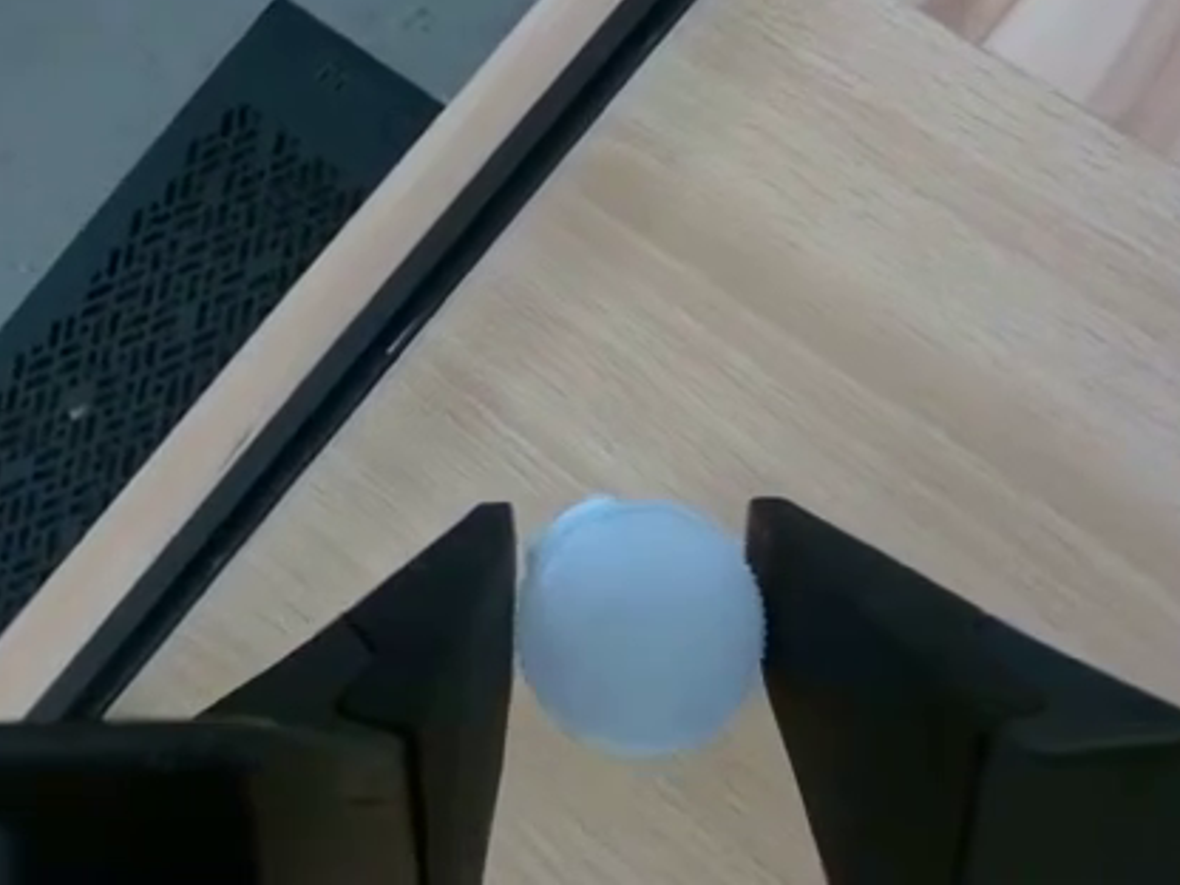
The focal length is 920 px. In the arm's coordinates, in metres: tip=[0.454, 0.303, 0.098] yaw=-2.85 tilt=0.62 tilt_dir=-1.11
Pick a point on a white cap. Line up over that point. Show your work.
White cap: at (642, 628)
Where the gripper would land: (630, 543)
Offset right in the image ~ 0.001 m
Offset up in the image ~ -0.010 m
Image right, in the arm's axes = (cos(yaw), sin(yaw)) = (cos(-2.85), sin(-2.85)) = (-0.958, -0.287)
Image up, in the arm's axes = (-sin(yaw), cos(yaw)) = (0.287, -0.958)
Move = offset right * image right + offset up * image up = 0.001 * (-0.958, -0.287) + (-0.010) * (0.287, -0.958) = (-0.004, 0.009) m
New position = tip + move = (0.454, 0.303) + (-0.004, 0.009) = (0.450, 0.312) m
Distance to move = sqrt((-0.004)**2 + 0.009**2) = 0.010 m
Already lined up (within 0.02 m)? 0.010 < 0.02, so yes
